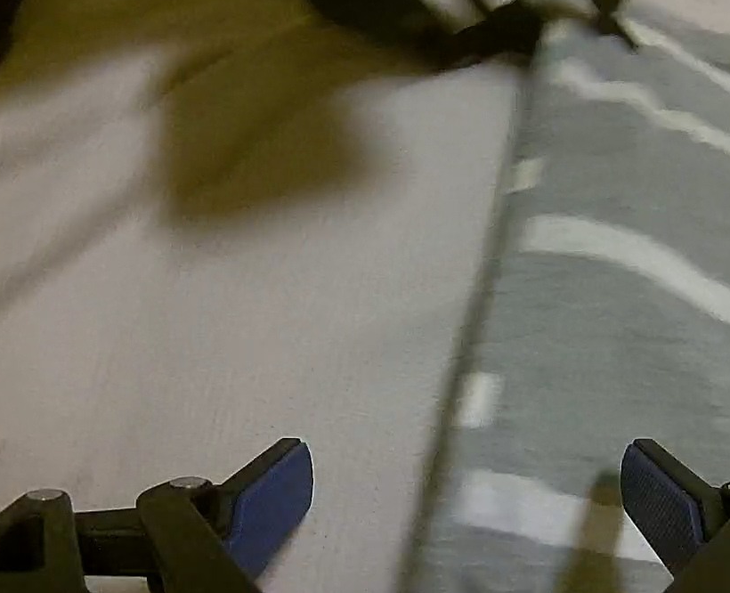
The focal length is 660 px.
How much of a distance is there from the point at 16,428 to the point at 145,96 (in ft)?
0.448

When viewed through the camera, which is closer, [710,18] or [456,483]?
[456,483]

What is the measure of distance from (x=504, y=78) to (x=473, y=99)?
1.9cm

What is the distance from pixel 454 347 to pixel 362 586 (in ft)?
0.264

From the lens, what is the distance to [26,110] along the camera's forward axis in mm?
243

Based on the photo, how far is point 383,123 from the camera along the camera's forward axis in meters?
0.249

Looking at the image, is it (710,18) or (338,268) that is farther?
(710,18)

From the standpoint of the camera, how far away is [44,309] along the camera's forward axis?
217mm

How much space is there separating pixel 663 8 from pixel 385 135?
0.182 m

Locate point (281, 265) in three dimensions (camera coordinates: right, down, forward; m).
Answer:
(-0.029, -0.010, 0.226)

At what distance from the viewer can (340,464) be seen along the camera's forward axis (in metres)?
0.197

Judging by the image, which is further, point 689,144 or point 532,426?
point 689,144

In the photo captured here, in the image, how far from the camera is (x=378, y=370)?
0.686 ft

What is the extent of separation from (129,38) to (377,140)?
0.122m

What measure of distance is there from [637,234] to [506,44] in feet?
0.334

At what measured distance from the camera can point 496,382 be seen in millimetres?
199

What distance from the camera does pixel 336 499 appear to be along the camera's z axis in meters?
0.193

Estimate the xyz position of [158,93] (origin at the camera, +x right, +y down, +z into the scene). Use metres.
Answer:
(-0.085, -0.081, 0.252)

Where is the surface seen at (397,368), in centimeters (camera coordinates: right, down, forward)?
(1.0, 2.3, 20.9)

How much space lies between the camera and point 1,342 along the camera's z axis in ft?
0.695

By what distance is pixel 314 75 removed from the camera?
258 millimetres
